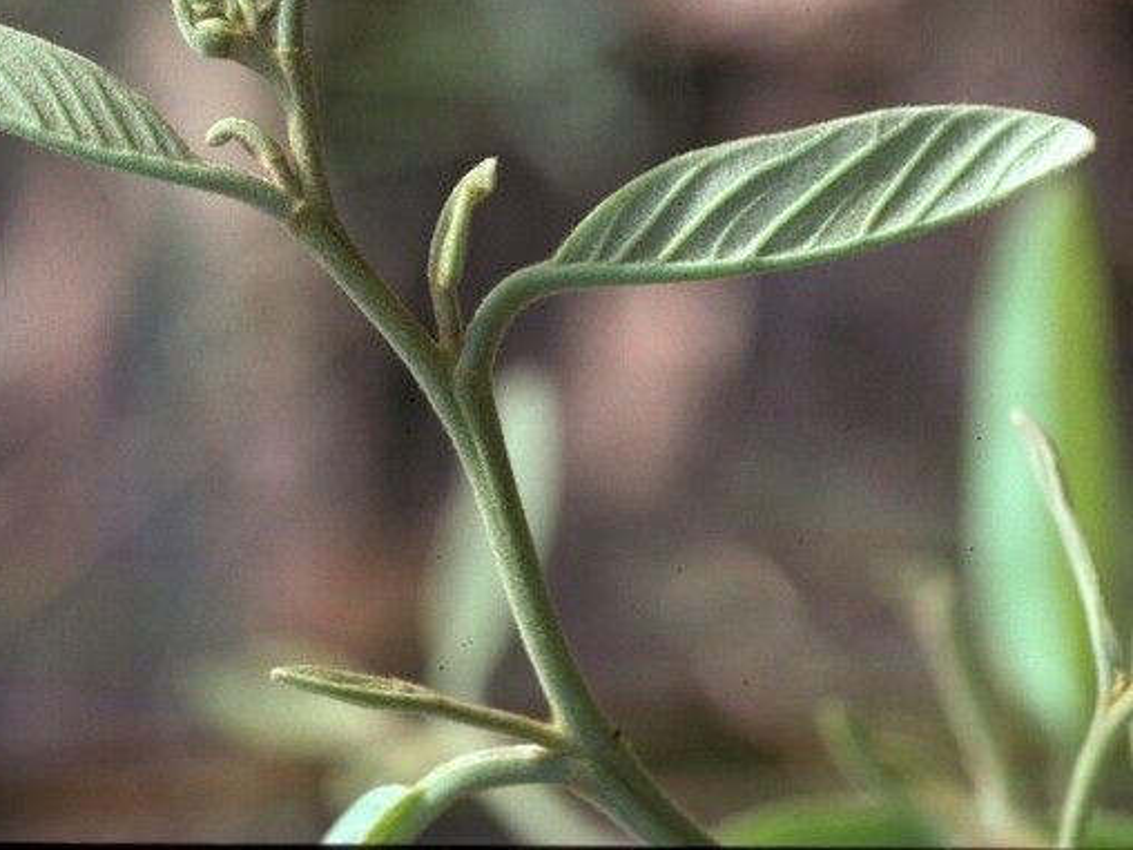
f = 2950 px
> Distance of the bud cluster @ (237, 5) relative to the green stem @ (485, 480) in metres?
0.033 metres
